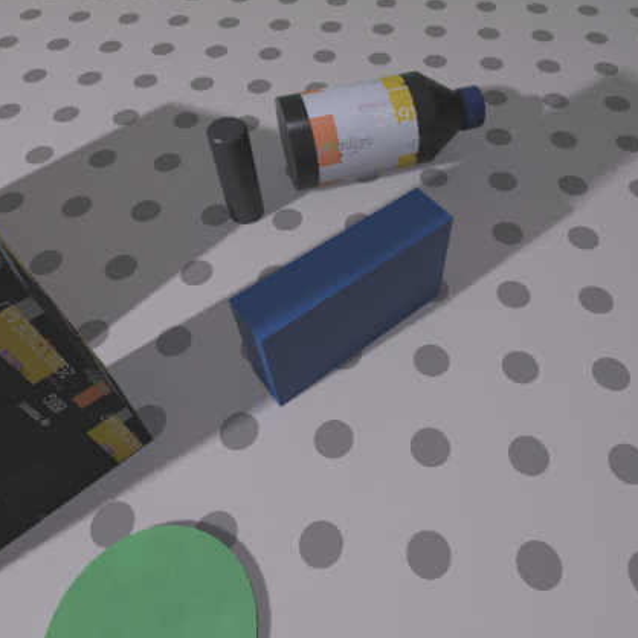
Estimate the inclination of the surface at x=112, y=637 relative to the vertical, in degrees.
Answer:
90
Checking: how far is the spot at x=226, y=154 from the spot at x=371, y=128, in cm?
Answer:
9.4
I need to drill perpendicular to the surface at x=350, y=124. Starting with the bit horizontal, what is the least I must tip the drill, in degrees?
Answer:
49
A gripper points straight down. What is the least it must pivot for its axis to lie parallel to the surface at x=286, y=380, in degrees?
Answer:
0
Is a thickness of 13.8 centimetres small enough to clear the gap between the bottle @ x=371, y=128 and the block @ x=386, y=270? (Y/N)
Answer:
N.
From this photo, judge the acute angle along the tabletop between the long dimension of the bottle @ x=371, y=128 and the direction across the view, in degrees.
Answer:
15
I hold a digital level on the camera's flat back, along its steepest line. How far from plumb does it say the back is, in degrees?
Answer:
58
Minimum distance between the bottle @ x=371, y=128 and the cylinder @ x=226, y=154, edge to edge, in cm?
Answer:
2.4
